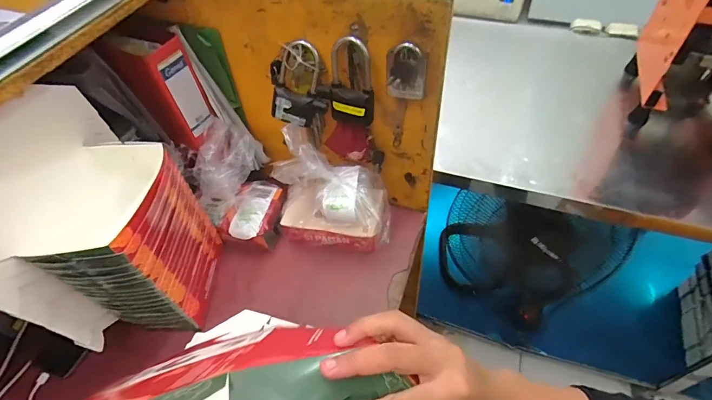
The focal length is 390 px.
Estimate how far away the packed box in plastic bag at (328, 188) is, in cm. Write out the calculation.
Endpoints: (304, 127), (304, 242)
Physical size ≈ 20.5 cm
Apparent size = 242 - 127 = 115 px
Distance = focal length · physical size / apparent size = 390 · 20.5 / 115 = 69.5 cm
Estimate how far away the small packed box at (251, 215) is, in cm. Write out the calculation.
Endpoints: (254, 181), (254, 249)
Physical size ≈ 13.5 cm
Apparent size = 249 - 181 = 68 px
Distance = focal length · physical size / apparent size = 390 · 13.5 / 68 = 77.4 cm
